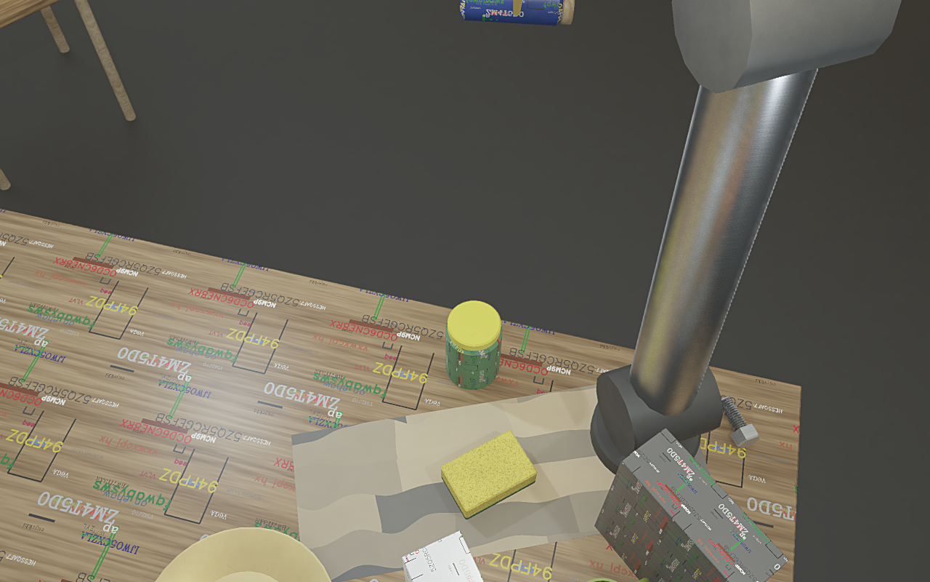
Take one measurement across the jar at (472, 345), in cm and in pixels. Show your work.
Real size ≈ 7.1 cm
Endpoints: (445, 345), (500, 345)
Size in the image = 500 - 445 = 55 px
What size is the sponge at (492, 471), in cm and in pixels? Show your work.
Real size ≈ 10.8 cm
Endpoints: (451, 494), (525, 453)
Size in the image = √((525 - 451)² + (494 - 453)²) = 85 px
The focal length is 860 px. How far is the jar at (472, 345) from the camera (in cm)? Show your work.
Depth = focal length × real size / size in the image = 860 × 7.1 / 55 = 111.0 cm
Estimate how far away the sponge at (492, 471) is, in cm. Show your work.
Depth = focal length × real size / size in the image = 860 × 10.8 / 85 = 109.3 cm
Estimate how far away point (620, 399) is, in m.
1.021
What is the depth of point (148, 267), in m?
1.298
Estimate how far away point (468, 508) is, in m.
1.063
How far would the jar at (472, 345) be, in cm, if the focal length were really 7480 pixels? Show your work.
Depth = focal length × real size / size in the image = 7480 × 7.1 / 55 = 965.6 cm
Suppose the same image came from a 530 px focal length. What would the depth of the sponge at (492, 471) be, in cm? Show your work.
Depth = focal length × real size / size in the image = 530 × 10.8 / 85 = 67.3 cm
